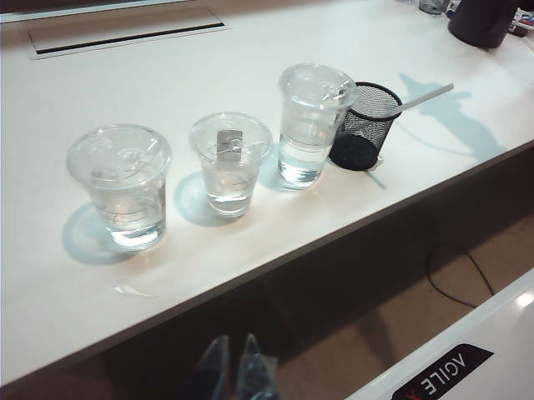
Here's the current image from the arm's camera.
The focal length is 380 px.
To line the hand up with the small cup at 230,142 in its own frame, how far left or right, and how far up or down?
left: 0.045 metres, then down: 0.076 metres
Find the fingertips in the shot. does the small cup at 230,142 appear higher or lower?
higher
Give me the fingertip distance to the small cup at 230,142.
0.369 metres
